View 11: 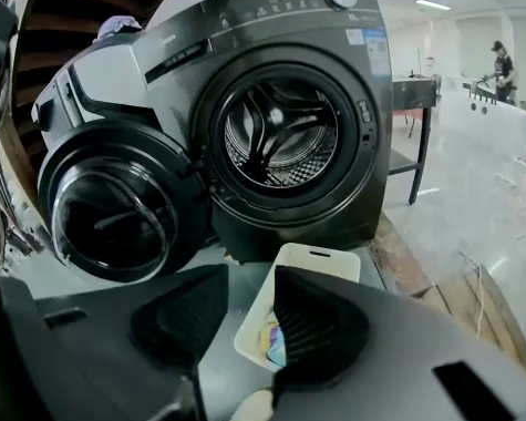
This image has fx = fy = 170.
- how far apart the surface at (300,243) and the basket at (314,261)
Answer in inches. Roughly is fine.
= 3
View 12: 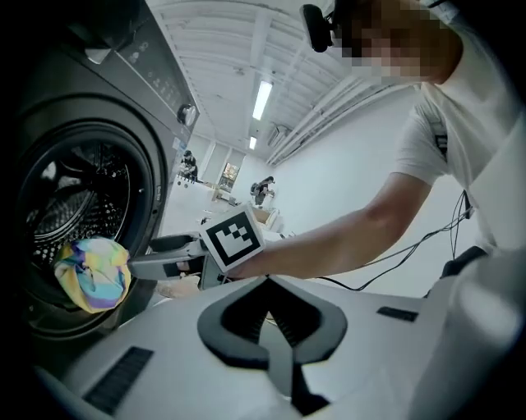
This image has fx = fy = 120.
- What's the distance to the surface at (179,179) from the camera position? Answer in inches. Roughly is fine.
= 117
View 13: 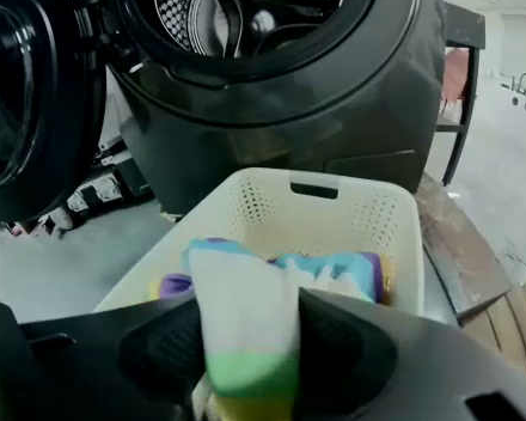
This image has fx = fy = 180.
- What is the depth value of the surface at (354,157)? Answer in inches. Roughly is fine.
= 11
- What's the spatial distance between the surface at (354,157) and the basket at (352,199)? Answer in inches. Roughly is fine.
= 4
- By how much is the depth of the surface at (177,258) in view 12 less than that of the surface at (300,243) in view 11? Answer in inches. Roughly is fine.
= 18
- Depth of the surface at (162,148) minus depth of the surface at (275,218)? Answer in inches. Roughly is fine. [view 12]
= -84
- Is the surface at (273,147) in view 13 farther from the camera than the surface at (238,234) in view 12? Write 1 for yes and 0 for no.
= 1
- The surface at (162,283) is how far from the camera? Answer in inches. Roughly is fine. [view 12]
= 20
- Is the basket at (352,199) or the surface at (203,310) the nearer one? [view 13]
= surface at (203,310)
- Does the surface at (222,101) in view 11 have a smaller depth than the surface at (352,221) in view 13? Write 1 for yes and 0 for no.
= 0
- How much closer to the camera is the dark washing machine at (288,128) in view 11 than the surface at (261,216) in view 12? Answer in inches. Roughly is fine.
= 79
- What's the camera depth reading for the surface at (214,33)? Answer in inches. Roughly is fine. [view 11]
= 9
